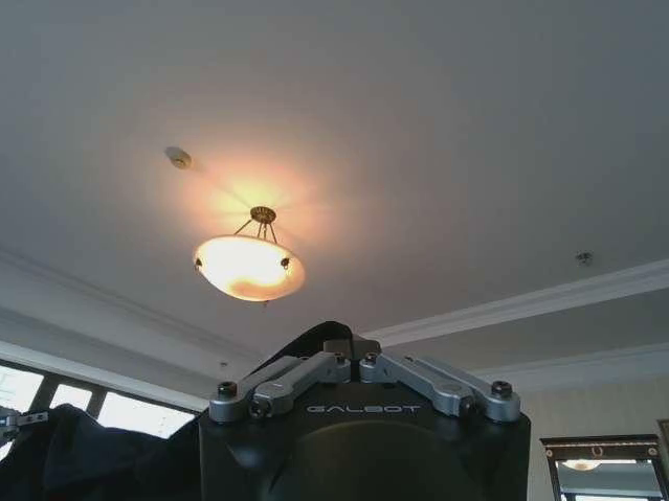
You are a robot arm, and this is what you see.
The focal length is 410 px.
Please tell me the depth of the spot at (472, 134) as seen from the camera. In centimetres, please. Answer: 169.5 centimetres, roughly.
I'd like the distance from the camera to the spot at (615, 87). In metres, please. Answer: 1.463 metres, roughly.
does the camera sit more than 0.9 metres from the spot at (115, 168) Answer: Yes.
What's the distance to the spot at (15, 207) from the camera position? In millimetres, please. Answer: Roughly 2413 millimetres.
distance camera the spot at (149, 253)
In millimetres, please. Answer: I'd say 2719 millimetres.
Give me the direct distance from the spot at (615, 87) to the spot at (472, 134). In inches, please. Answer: Roughly 19.6 inches.
